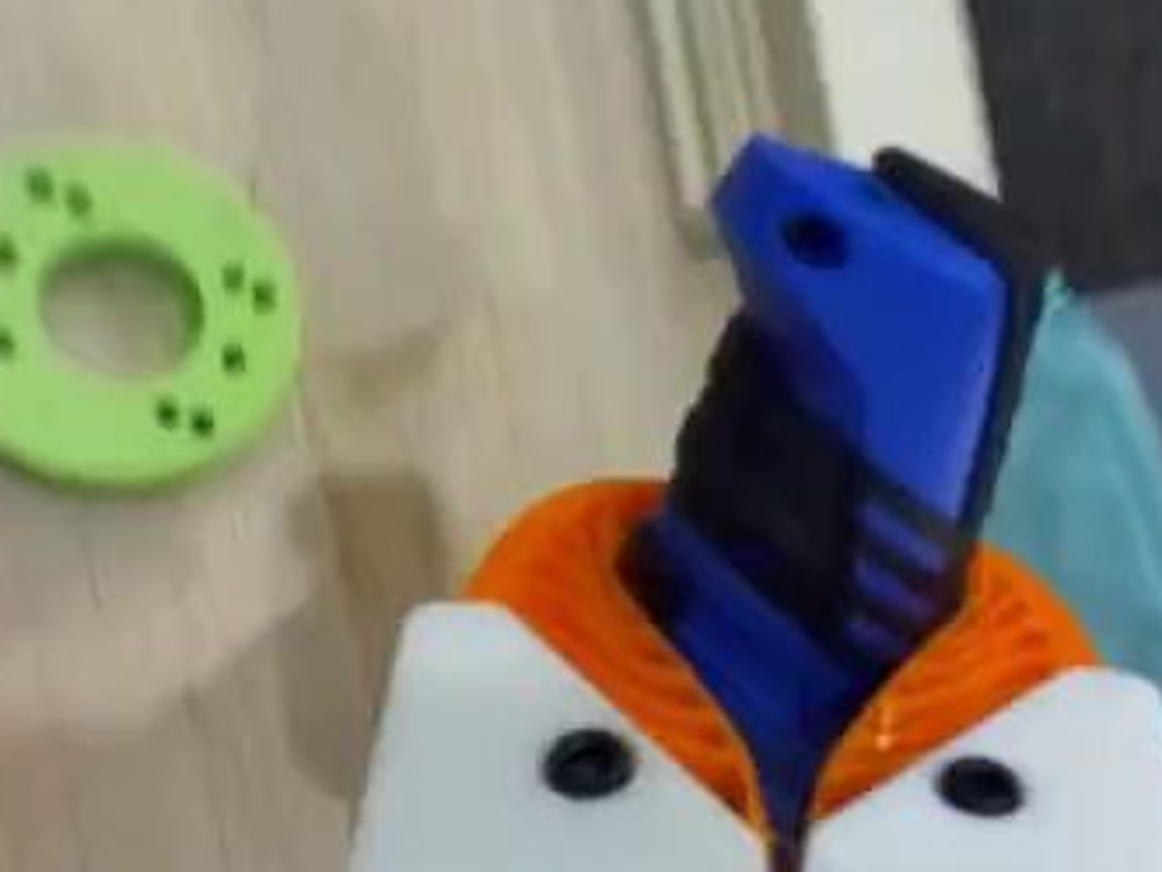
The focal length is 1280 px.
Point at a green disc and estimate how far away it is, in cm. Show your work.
Location: (75, 197)
Opposite edges: (105, 141), (105, 488)
Apparent size = 488 - 141 = 347 px
Physical size ≈ 8.6 cm
Distance = focal length × physical size / apparent size = 1280 × 8.6 / 347 = 31.7 cm
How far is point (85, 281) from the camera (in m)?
0.323
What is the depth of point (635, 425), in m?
0.426
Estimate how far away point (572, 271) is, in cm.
41.8
